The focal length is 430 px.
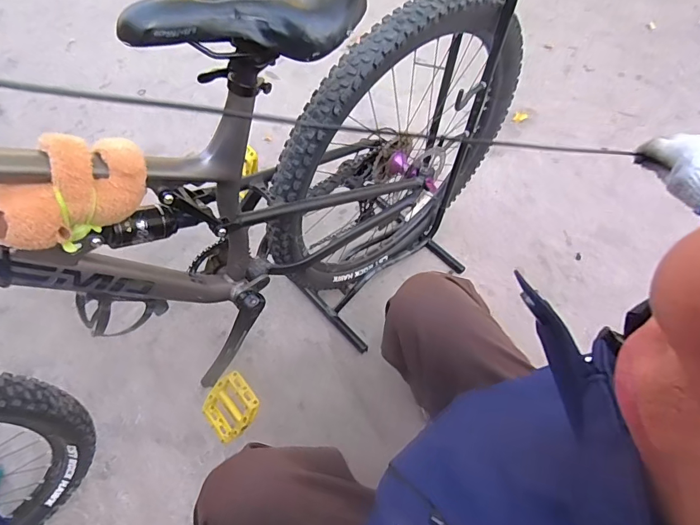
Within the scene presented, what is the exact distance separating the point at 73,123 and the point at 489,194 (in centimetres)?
153.2

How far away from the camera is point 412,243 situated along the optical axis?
3.991ft

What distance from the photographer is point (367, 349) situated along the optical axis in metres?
1.067

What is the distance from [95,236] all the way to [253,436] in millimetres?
624

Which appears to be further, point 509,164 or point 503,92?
point 509,164

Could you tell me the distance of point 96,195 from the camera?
444 millimetres

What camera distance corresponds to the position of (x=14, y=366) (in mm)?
1019

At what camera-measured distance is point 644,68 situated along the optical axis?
1577mm

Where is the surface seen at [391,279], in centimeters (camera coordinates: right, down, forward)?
(10.9, 4.6, 116.1)

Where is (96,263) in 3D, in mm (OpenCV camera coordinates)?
(-330, 2, 540)

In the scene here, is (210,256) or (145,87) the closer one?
(210,256)

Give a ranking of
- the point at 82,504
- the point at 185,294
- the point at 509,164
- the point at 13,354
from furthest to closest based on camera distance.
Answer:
the point at 509,164
the point at 13,354
the point at 82,504
the point at 185,294

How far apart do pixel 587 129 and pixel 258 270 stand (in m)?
1.253

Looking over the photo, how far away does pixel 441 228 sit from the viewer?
123.6 centimetres

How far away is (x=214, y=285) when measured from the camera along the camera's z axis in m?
0.740

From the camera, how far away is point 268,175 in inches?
28.28

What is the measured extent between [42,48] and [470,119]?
6.287ft

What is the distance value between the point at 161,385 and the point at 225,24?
866 millimetres

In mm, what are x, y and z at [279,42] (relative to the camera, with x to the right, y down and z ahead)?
(-76, -234, 453)

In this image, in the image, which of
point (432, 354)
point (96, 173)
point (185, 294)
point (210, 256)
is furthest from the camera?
point (210, 256)

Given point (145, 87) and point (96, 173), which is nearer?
point (96, 173)

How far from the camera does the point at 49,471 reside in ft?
2.513

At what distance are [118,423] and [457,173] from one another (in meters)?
1.023
